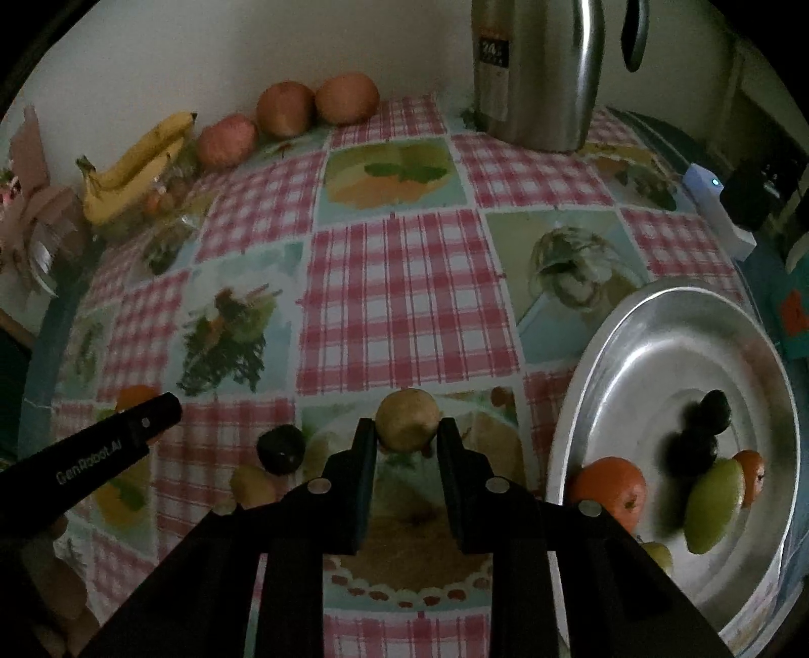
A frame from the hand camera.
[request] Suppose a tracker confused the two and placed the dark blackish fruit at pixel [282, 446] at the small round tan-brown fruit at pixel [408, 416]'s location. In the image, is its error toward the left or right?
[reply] right
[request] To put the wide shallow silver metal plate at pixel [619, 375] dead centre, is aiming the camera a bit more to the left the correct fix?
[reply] no
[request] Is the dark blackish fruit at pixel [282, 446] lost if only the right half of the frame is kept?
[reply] yes
